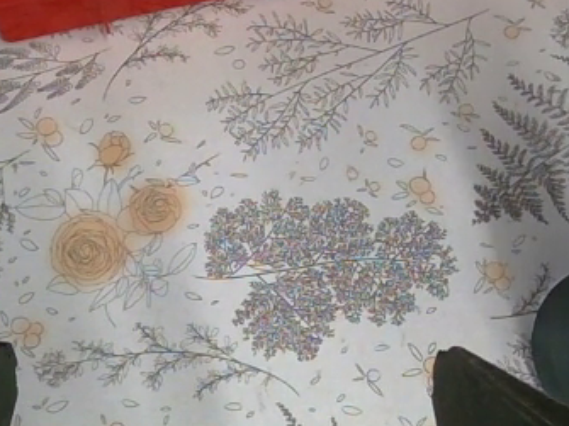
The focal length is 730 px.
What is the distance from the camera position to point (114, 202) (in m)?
0.381

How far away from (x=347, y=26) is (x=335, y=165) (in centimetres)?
8.3

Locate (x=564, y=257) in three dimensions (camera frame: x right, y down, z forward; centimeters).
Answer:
(14.8, 2.4, 39.8)

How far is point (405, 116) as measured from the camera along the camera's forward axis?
411 millimetres

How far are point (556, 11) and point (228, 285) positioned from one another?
24.7 centimetres

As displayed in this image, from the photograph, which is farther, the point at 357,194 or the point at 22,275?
the point at 357,194

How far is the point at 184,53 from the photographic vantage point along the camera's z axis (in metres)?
0.407

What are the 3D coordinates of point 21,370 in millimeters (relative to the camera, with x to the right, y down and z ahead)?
(-132, 79, 353)

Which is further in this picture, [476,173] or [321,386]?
[476,173]

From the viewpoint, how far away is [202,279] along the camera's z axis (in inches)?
14.77

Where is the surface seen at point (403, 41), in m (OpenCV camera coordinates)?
(0.065, -0.095, 0.422)

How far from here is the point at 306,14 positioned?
0.421 m

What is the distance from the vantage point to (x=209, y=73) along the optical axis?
406mm

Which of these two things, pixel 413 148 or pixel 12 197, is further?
pixel 413 148

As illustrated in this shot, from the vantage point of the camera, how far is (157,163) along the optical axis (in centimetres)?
38.9

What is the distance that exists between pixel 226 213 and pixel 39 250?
0.099 m

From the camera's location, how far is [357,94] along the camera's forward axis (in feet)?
1.349

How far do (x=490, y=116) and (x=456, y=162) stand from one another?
3.4 centimetres

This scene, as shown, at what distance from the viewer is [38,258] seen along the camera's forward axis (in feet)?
1.211

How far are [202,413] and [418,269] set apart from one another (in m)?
0.135

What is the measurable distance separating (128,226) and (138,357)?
6.8 centimetres
